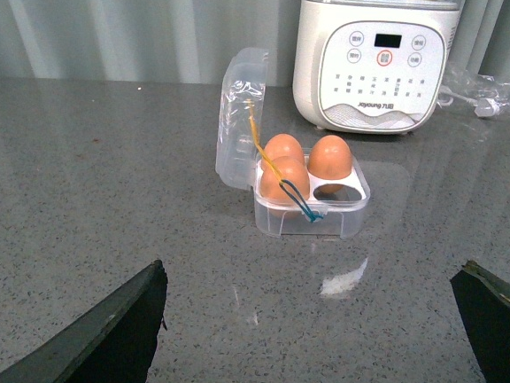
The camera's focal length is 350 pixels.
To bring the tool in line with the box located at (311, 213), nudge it right.
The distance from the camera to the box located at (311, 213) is 0.287 m.
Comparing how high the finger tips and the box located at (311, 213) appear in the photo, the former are lower.
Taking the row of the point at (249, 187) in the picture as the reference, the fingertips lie below it.
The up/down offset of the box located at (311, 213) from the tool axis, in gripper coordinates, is 0.084 m down.
